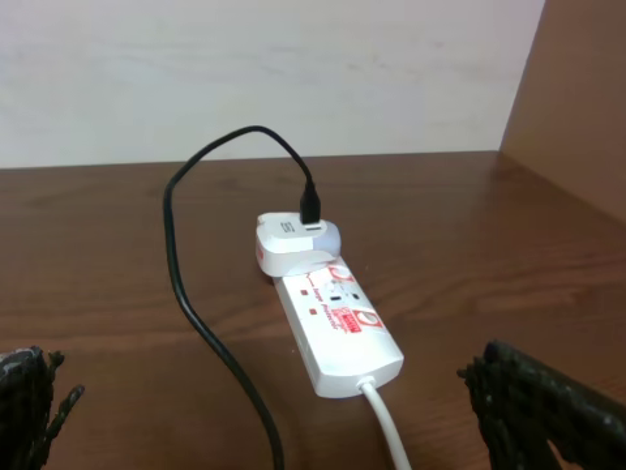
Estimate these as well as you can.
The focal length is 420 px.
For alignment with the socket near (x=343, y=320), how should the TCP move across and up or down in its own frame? Right 6.5 cm, down 11.7 cm
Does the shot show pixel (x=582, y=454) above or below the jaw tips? Below
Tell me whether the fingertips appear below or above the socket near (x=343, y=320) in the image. Below
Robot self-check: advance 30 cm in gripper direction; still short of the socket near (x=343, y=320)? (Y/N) N
